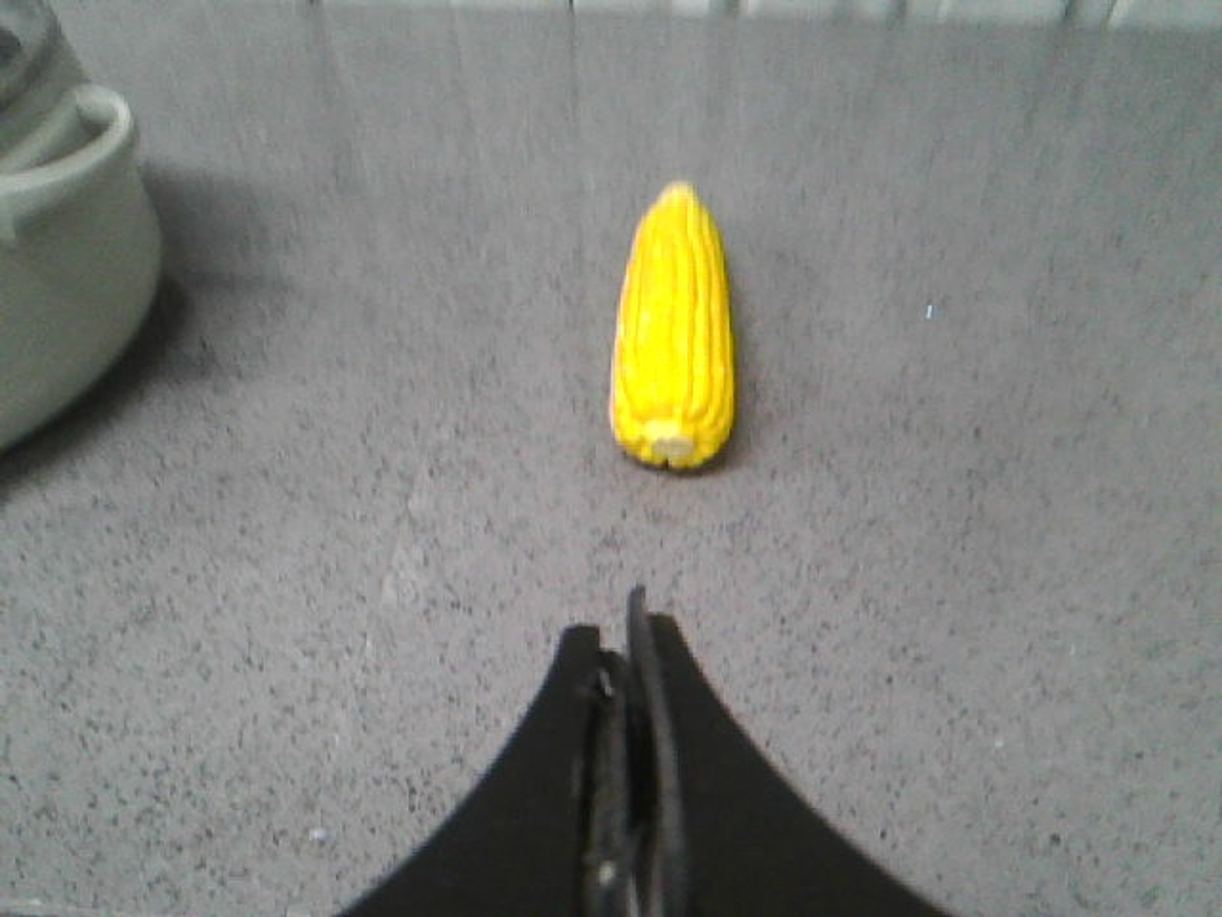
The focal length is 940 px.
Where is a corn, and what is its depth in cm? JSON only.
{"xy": [673, 367], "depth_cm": 37.6}
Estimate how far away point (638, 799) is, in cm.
9.8
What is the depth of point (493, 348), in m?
0.448
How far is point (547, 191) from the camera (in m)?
0.535
